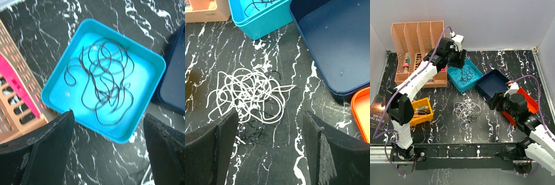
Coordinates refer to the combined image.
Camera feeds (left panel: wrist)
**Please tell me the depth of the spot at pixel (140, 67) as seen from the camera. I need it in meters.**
0.362 m

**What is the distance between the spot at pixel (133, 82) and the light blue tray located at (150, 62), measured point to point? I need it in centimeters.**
5.8 cm

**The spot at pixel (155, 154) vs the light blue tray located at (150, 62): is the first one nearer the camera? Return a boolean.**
true

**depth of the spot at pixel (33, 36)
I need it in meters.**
0.379 m

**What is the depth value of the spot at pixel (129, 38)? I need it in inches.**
14.7 in

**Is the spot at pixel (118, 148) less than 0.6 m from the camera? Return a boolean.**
true

